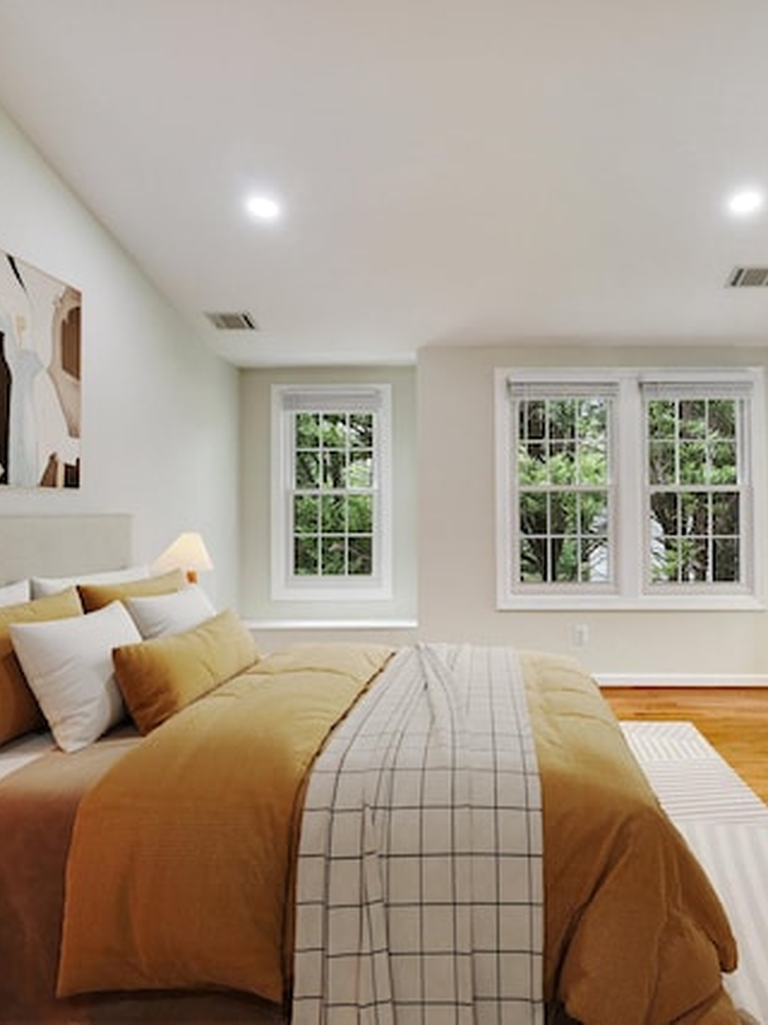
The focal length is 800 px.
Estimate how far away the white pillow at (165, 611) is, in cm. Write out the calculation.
Edge pixels: (133, 620), (213, 602)
Physical span ≈ 29.6 cm
Span in pixels = √((213 − 133)² + (620 − 602)²) = 82 px
Depth = focal length × physical span / span in pixels = 800 × 29.6 / 82 = 288.8 cm
